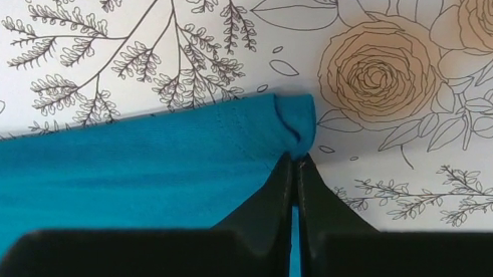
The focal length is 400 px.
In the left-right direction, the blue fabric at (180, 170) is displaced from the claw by 47 millimeters to the left.
